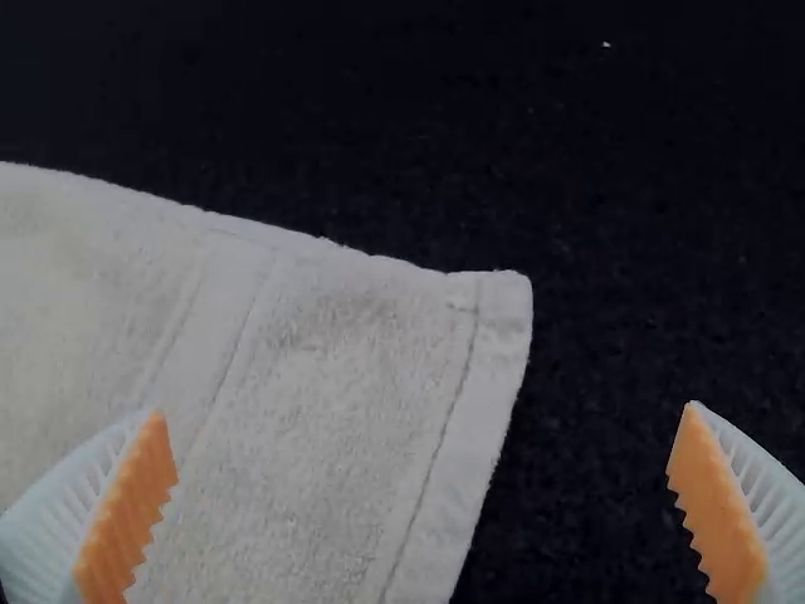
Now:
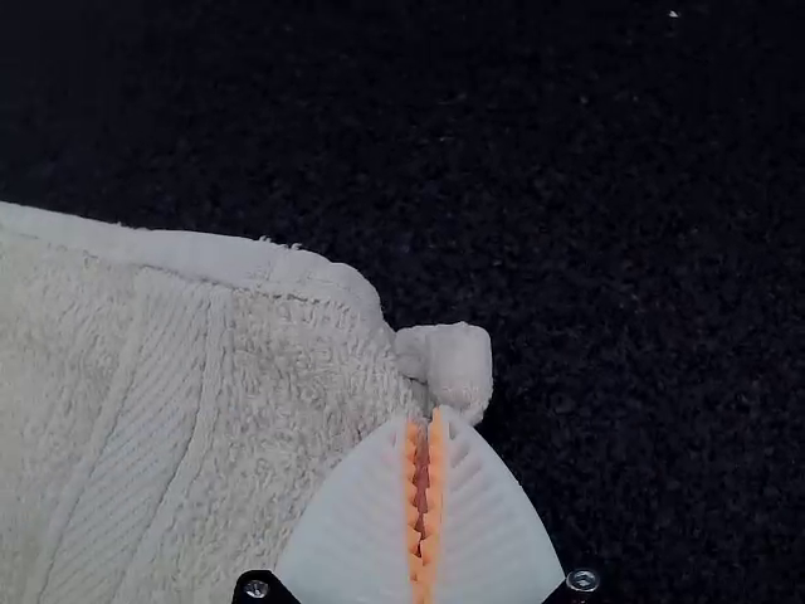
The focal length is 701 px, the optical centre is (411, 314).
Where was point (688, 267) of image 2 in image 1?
[606, 229]
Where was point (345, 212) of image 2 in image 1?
[349, 186]
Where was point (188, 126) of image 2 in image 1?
[222, 121]
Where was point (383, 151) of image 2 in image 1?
[377, 144]
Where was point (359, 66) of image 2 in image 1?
[358, 80]
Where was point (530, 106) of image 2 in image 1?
[489, 114]
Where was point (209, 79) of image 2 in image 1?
[238, 86]
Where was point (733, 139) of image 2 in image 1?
[648, 138]
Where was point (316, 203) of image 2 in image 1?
[327, 180]
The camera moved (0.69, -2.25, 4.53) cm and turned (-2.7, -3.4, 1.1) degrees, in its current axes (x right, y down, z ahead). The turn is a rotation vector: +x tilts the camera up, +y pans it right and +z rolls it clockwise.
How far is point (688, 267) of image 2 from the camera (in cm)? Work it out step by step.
Same point in image 1: (606, 229)
Lens distortion: too large to triangulate
Depth by eye ≈ 12.7 cm
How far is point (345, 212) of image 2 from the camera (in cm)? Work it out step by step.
Same point in image 1: (349, 186)
Lens distortion: small
Without the rotation = (349, 186) rotated by (2.7, 3.4, -1.1) degrees = (388, 153)
Disparity in y = 153 − 212 = -59 px
Pixels from centre = 153 − 314 = -161 px
Depth = (focal length × move down − pixels from centre × move ahead) ÷ disparity = (701 × (-2.25) − (-161) × 4.53) ÷ (-59) = (-1577.25 − (-729.33)) ÷ (-59) = -847.92 ÷ (-59) = 14.4 cm
